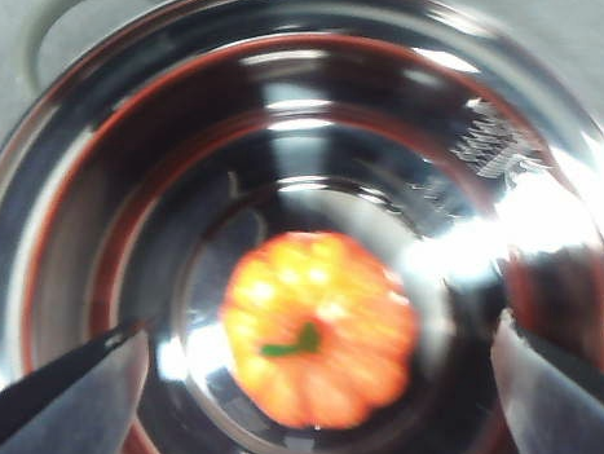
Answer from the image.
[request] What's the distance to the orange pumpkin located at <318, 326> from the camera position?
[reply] 21.3 cm
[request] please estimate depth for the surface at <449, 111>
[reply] 22.8 cm
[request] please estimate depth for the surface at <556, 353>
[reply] 11.2 cm
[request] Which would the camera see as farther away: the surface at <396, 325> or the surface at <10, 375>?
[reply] the surface at <396, 325>
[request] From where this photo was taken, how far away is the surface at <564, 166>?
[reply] 20.9 cm
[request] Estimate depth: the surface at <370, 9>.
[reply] 20.7 cm
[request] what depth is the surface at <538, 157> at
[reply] 21.6 cm
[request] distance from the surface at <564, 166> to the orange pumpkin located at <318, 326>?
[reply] 10.7 cm
